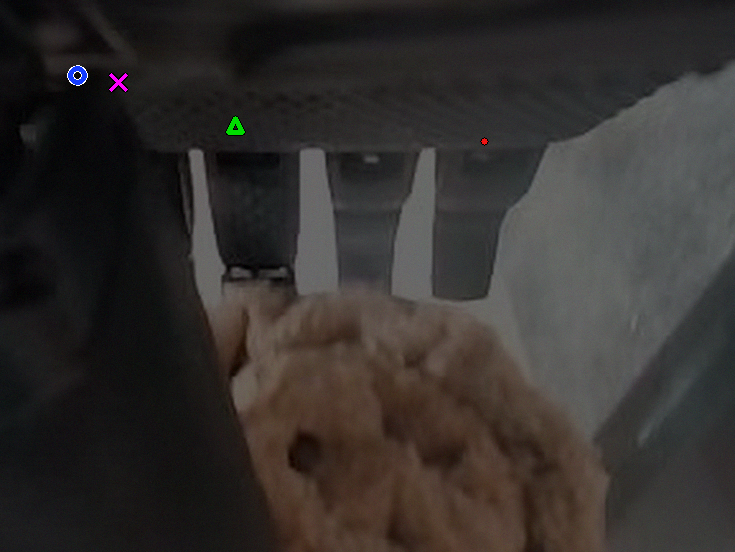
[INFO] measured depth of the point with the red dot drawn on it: 8 centimeters
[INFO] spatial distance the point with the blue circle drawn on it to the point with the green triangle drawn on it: 2 centimeters
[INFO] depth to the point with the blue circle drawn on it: 6 centimeters
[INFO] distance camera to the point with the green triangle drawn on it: 8 centimeters
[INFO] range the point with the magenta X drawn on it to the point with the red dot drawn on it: 4 centimeters
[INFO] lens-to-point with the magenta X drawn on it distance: 6 centimeters
